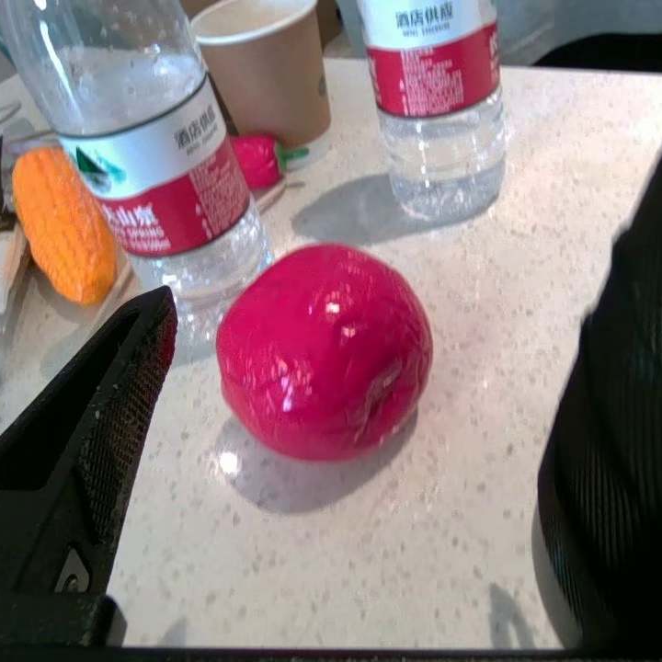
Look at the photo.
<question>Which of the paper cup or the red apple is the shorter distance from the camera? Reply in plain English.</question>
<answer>The red apple, it seems.</answer>
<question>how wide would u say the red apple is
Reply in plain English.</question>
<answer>About 77 mm.</answer>
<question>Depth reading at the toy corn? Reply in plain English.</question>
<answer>334 mm.</answer>
